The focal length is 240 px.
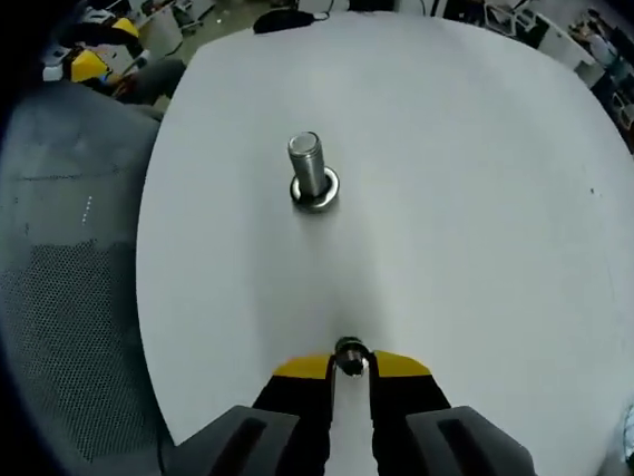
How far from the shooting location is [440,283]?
15.2 centimetres

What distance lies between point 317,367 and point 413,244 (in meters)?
0.115

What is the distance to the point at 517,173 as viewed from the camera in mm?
172

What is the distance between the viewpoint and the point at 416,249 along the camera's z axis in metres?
0.162

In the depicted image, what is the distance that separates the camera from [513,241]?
0.153 m

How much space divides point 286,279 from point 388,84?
236 mm

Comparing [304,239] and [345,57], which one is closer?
[304,239]

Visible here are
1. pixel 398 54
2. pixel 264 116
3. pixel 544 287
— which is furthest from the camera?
pixel 398 54

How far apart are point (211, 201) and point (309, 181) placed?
0.337 feet

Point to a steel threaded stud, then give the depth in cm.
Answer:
(306, 170), 13.4 cm

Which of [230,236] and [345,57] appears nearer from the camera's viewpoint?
[230,236]

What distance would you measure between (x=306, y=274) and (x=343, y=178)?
3.21 inches

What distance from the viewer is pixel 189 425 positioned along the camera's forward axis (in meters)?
0.137

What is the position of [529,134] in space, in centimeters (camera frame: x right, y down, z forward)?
(26.5, -14.1, 18.6)

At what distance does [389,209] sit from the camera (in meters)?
0.174

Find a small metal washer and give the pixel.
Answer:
[349,355]

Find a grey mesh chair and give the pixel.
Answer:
(69,283)

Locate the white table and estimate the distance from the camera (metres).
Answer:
[470, 205], 0.167 metres

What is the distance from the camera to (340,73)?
0.763 ft

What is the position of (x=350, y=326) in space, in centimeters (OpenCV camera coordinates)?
(2.2, 6.0, 15.2)

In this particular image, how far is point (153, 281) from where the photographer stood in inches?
7.07
